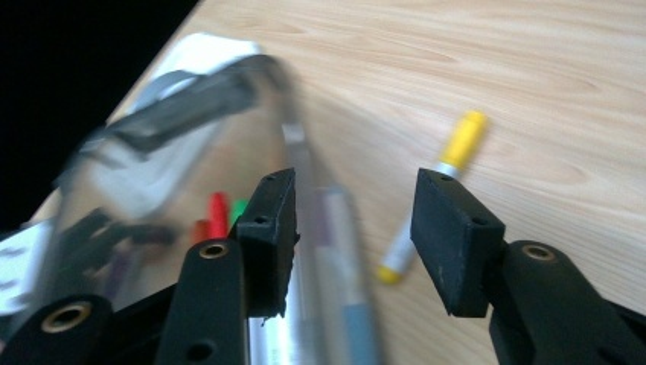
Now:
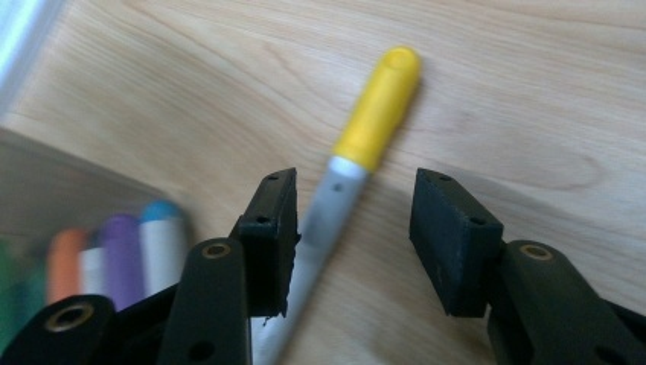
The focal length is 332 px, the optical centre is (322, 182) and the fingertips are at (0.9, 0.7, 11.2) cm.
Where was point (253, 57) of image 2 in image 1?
[384, 112]
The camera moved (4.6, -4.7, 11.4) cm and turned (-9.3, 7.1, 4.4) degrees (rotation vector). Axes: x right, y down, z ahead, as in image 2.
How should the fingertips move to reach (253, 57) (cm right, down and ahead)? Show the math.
Same point in image 1: (384, 112)
Lens distortion: small
With the camera's turn undone = (384, 112) rotated by (9.3, -7.1, -4.4) degrees = (336, 51)
Shift in x = 336 - 253 = 83 px
Pixels from centre = 336 - 322 = 14 px
Depth = (focal length * move right - pixels from centre * move ahead) / shift = (332 * 4.6 - 14 * 11.4) / 83 = (1527.2 - 159.6) / 83 = 1367.6 / 83 = 16.5 cm
Right of the camera = (x - centre x) * depth / focal length = (253 - 322) * 16.5 / 332 = -3.4 cm
Down from the camera = (y - centre y) * depth / focal length = (57 - 182) * 16.5 / 332 = -6.2 cm
From the fingertips = (right, down, depth) - fingertips = (-3.4, -6.2, 16.5) - (0.9, 0.7, 11.2) = (-4.3, -6.9, 5.3) cm
Between the fingers? no
